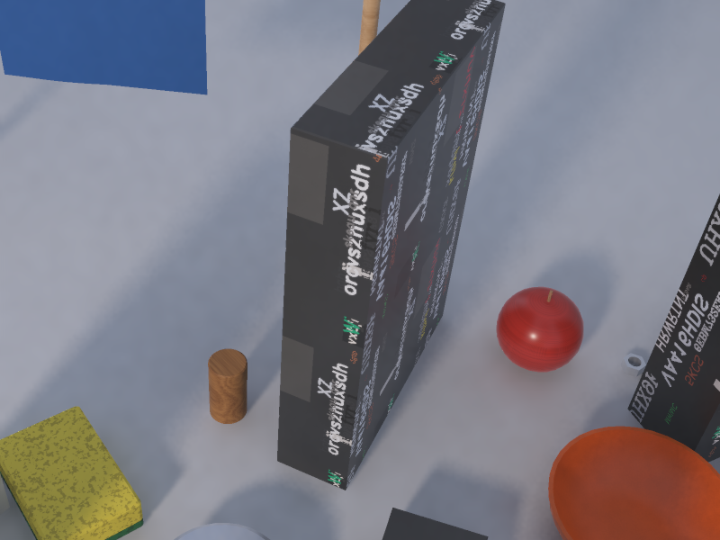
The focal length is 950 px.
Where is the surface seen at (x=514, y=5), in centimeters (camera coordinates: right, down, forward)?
(19.7, -33.7, 121.5)

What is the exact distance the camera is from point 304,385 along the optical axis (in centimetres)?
60.5

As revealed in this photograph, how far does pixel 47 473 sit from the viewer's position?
617mm

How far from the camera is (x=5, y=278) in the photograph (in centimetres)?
78.2

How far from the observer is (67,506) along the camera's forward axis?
60.1 cm

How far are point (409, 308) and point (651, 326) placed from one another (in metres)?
0.26

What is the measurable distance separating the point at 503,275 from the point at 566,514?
249mm

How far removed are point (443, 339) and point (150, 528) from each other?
276 millimetres

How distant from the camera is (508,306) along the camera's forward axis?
735 mm

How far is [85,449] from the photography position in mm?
633

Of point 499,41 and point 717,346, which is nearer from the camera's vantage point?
point 717,346

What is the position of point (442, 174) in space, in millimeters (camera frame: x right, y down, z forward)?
(52, -60, 599)

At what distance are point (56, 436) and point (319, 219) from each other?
0.26 metres

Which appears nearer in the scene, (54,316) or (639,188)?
(54,316)

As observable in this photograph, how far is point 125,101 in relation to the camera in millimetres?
985

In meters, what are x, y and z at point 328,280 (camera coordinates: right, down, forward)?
(-0.018, 0.006, 0.537)

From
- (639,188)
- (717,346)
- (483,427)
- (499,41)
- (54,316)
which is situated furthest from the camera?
(499,41)

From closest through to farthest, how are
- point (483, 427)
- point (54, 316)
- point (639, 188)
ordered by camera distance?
1. point (483, 427)
2. point (54, 316)
3. point (639, 188)

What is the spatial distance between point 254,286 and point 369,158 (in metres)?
0.35

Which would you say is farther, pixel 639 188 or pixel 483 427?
pixel 639 188

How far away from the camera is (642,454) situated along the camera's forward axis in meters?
0.68

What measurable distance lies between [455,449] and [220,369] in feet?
0.59

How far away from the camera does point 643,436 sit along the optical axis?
0.67 metres
